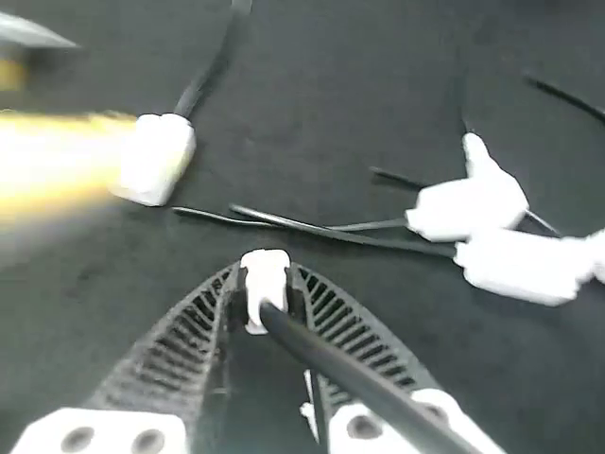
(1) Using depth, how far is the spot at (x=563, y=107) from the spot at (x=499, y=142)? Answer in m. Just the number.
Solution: 0.057
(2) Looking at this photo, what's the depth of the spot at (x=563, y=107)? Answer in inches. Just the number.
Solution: 11.4
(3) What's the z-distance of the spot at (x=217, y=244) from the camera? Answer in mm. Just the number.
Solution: 242
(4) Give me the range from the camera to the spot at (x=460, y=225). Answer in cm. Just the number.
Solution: 22.7
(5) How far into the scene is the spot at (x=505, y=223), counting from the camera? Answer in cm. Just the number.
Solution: 22.9
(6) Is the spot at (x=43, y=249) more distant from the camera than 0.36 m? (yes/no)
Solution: no
